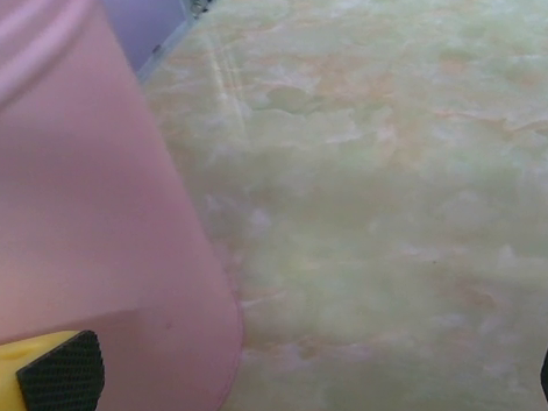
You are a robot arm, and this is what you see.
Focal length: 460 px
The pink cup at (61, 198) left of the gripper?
Yes

